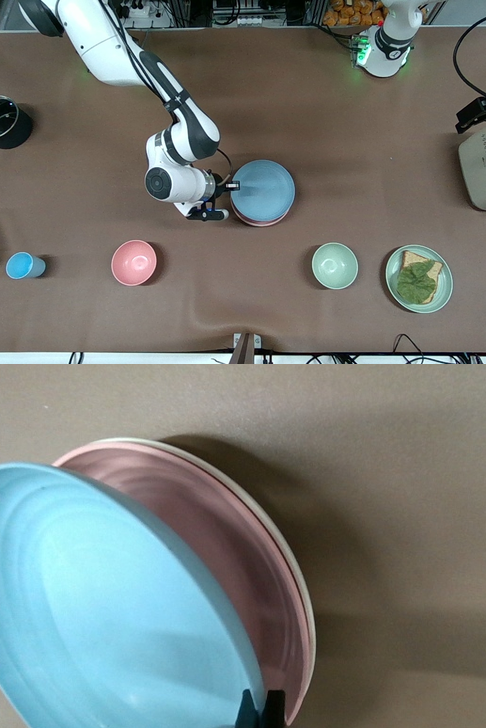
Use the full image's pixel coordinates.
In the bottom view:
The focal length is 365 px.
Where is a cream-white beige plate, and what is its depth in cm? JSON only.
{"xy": [306, 615], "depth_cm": 18.4}
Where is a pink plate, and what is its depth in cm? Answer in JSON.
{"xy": [231, 565], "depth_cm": 19.8}
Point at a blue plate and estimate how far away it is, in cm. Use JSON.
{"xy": [108, 629], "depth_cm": 20.8}
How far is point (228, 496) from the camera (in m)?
0.185
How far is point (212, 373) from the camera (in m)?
0.181
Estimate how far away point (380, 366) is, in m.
0.152
